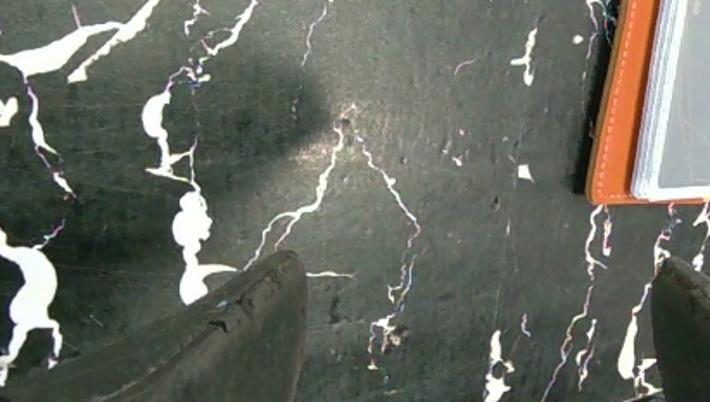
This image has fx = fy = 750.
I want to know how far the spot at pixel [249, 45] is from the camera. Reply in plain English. The spot at pixel [249, 45] is at a depth of 17.3 centimeters.
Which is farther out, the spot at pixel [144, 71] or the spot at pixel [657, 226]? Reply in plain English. Between the spot at pixel [144, 71] and the spot at pixel [657, 226], the object deeper in the scene is the spot at pixel [657, 226].
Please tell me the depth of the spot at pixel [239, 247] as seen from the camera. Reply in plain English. Looking through the camera, the spot at pixel [239, 247] is about 18.7 centimeters away.
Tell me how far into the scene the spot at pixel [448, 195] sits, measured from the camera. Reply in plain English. The spot at pixel [448, 195] sits 21.1 centimeters from the camera.
